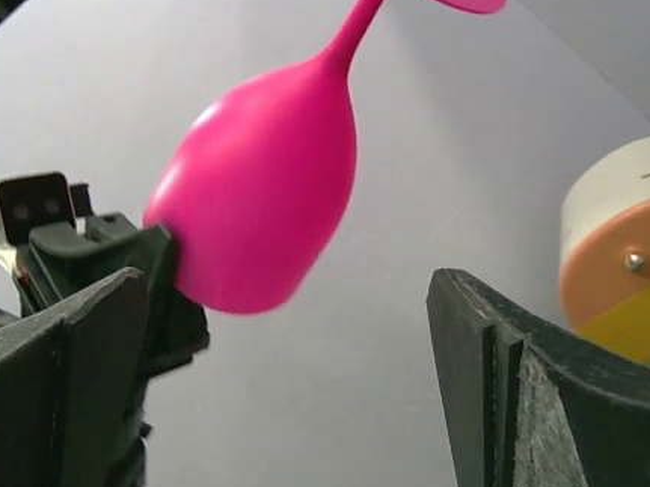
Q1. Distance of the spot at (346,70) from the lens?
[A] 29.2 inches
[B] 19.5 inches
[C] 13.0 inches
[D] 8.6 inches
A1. [D] 8.6 inches

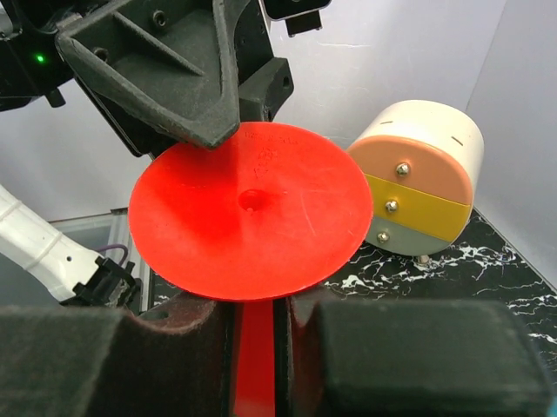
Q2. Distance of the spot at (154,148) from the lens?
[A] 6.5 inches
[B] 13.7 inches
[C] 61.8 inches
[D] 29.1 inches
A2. [A] 6.5 inches

